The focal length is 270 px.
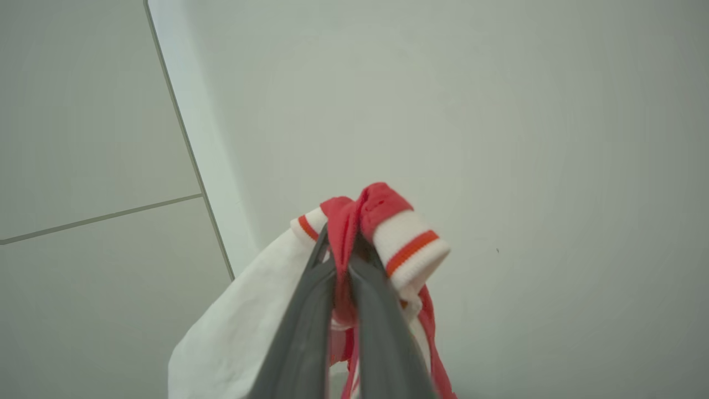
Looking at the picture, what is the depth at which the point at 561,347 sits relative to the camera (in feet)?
1.417

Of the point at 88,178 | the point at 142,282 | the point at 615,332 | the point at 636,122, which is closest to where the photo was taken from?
the point at 636,122

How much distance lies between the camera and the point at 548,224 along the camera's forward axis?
41.3 cm

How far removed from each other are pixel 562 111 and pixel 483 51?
0.475ft

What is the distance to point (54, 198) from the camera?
506 millimetres

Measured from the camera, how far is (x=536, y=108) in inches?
15.31

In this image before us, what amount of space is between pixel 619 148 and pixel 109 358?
980 mm

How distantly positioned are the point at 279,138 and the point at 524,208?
509 millimetres

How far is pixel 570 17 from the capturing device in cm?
33.9

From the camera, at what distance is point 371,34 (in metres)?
0.460

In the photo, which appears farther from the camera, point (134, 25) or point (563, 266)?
point (134, 25)

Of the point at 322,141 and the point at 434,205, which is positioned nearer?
the point at 434,205

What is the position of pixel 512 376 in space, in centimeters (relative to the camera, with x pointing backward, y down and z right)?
(-50.4, 30.8, 30.7)

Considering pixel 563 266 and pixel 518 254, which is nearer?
pixel 563 266

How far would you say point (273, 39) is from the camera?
546mm

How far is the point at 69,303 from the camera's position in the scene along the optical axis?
510mm

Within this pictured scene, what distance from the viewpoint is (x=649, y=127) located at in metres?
0.314

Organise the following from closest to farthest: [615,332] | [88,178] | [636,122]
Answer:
[636,122]
[615,332]
[88,178]

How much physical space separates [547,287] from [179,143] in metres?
0.744

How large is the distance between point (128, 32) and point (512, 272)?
0.856m

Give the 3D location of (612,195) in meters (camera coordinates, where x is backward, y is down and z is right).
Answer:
(-0.352, -0.030, 0.352)

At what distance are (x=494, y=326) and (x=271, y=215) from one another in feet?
1.860

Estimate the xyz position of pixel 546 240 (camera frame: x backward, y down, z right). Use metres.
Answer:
(-0.418, 0.035, 0.306)
